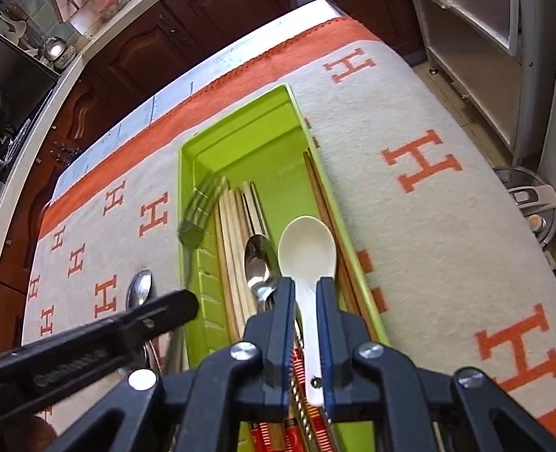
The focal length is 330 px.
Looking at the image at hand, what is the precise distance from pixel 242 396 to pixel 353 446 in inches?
5.19

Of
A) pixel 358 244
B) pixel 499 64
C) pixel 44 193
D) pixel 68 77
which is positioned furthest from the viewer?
pixel 68 77

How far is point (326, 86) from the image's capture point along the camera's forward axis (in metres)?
0.305

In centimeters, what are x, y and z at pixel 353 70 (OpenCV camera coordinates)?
(7.5, -15.7, 29.8)

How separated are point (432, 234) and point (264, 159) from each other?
0.166 metres

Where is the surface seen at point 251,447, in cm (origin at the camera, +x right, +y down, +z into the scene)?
(-2.0, 14.5, 17.8)

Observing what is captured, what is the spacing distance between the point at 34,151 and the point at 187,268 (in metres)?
0.723

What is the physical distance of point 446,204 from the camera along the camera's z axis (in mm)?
196

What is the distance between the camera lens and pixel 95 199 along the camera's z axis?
0.452 metres

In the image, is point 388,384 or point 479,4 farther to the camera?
point 479,4

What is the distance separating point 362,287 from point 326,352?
2.93 inches

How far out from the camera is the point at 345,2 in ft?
2.885

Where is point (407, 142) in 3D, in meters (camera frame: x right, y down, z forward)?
(0.099, -0.063, 0.232)

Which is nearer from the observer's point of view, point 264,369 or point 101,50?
point 264,369

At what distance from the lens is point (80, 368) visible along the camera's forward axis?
8.5cm

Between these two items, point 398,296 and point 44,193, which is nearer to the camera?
point 398,296

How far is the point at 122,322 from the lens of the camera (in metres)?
0.118

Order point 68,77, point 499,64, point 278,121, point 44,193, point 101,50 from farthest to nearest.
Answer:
point 101,50 → point 68,77 → point 44,193 → point 499,64 → point 278,121

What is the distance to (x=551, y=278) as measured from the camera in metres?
0.143

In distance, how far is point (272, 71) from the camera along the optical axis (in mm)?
365

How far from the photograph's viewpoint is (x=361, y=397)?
70 millimetres

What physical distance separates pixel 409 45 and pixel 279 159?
106.6cm

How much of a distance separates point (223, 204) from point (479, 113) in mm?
958
